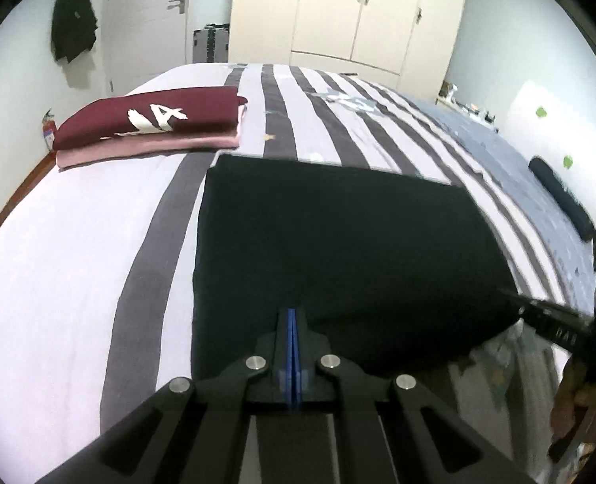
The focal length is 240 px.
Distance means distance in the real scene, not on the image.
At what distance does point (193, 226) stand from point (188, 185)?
7.3cm

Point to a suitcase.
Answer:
(212, 44)

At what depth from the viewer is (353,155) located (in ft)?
1.21

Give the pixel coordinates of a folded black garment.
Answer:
(334, 236)

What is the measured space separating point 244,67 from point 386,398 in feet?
3.48

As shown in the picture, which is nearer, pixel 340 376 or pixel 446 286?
pixel 340 376

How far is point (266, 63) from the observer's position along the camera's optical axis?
1304mm

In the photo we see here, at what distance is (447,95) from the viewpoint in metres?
1.46

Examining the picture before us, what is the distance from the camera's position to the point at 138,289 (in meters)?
0.17

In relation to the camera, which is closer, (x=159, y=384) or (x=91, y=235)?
(x=159, y=384)

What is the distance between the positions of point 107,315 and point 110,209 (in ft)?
0.46

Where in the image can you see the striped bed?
[77,243]

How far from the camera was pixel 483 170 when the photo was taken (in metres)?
0.51

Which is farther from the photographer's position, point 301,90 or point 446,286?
point 301,90

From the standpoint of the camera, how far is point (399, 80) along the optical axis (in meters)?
1.44

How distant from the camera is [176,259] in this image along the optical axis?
0.19 metres

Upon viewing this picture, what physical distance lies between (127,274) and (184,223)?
77 millimetres

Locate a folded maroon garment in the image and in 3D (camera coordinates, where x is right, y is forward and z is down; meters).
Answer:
(148,117), at (-0.214, 0.272, -0.184)

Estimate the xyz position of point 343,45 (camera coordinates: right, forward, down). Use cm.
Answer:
(32.4, 124.4, -134.2)

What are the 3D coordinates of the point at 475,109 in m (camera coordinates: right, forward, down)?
(1.326, 1.258, -0.996)

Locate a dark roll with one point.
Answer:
[560, 196]

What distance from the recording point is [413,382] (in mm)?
63
